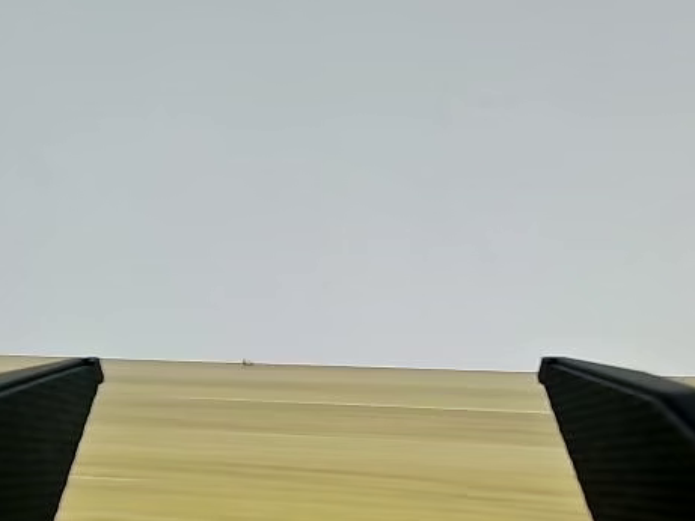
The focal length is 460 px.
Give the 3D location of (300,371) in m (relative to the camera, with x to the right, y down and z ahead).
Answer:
(-0.076, 0.180, 0.725)

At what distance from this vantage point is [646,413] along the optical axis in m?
0.064

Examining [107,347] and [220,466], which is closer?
[220,466]

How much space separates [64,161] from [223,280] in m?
0.321

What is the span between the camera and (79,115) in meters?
0.748

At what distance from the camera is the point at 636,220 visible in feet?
2.322

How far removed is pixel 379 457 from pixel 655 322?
1.794 ft

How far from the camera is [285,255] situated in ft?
2.444

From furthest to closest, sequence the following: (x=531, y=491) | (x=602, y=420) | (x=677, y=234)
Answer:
(x=677, y=234) → (x=531, y=491) → (x=602, y=420)

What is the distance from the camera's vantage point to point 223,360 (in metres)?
0.757

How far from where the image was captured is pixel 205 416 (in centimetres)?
49.6

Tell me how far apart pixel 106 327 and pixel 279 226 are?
1.154ft

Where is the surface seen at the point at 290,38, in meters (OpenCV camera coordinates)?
(-0.086, -0.324, 0.727)

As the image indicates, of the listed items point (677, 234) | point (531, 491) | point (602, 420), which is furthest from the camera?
point (677, 234)

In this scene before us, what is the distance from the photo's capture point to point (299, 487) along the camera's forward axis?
13.12 inches

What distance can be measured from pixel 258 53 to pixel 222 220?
25.3 centimetres

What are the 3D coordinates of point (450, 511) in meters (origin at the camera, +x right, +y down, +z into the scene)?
(0.072, 0.174, 0.302)

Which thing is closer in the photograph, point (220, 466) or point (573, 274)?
point (220, 466)

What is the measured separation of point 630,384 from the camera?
6.9 cm

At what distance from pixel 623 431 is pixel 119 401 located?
606 mm

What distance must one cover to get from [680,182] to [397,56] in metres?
0.444

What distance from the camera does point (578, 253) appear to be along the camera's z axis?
0.718 m

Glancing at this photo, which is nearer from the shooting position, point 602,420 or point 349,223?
point 602,420
